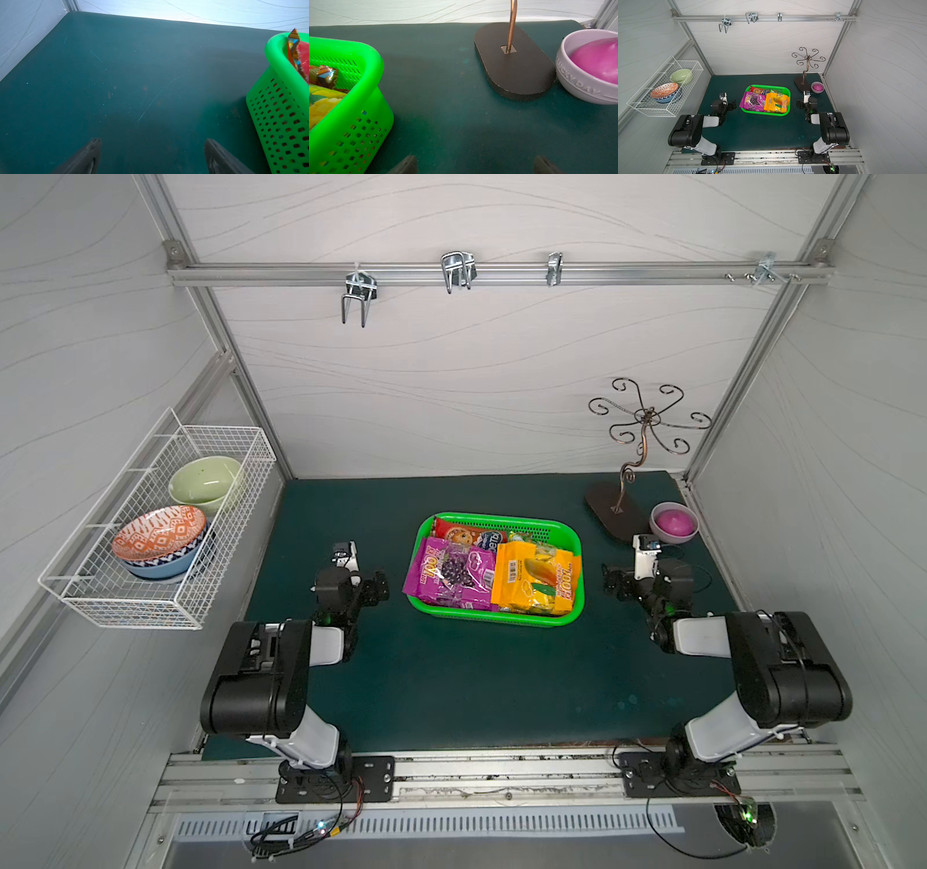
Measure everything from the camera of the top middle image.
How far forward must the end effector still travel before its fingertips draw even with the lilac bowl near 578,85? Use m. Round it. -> 0.09 m
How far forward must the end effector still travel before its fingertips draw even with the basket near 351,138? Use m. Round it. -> 0.03 m
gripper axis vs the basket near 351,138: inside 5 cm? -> no
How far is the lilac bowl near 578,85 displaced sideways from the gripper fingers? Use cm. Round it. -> 14 cm right
